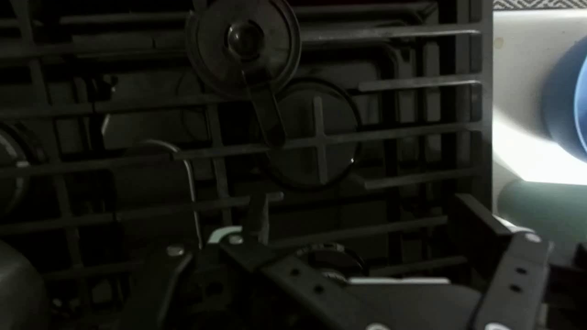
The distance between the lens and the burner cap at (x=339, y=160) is 38.9 cm.
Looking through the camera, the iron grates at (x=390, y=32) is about 33.8 cm away.
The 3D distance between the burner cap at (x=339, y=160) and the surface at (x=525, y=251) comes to 28.5 cm.
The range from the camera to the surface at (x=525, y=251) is 10.7 cm.
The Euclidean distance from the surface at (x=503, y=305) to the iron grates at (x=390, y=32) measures 31.4 cm.
